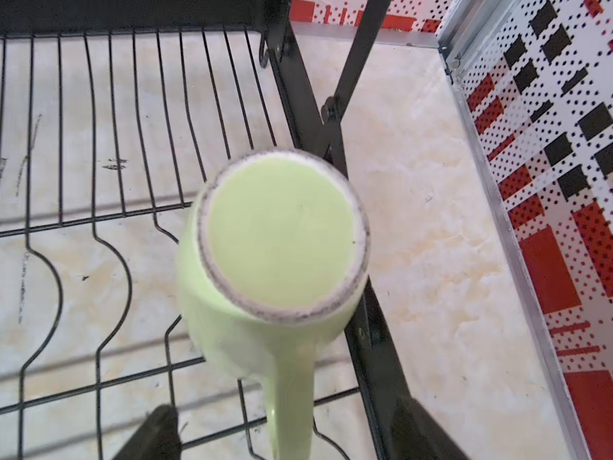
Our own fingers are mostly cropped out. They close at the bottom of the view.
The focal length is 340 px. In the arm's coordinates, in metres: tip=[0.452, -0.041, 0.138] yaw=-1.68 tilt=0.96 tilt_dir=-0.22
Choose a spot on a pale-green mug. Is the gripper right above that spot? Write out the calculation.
Pale-green mug: at (274, 240)
Spot straight below the gripper: (268, 431)
Gap right in the picture ≈ -0.005 m
Gap up in the picture ≈ 0.051 m
Picture right, in the arm's axes = (cos(yaw), sin(yaw)) = (cos(-1.68), sin(-1.68)) = (-0.109, -0.994)
Picture up, in the arm's axes = (-sin(yaw), cos(yaw)) = (0.994, -0.109)
Move = gap right × picture right + gap up × picture up = -0.005 × (-0.109, -0.994) + 0.051 × (0.994, -0.109) = (0.051, -0.001) m
Goal = tip + move = (0.452, -0.041) + (0.051, -0.001) = (0.503, -0.042) m
Length of the move = √(0.051² + (-0.001)²) = 0.051 m
Lined up (within 0.02 m)? 0.051 ≥ 0.02, so no
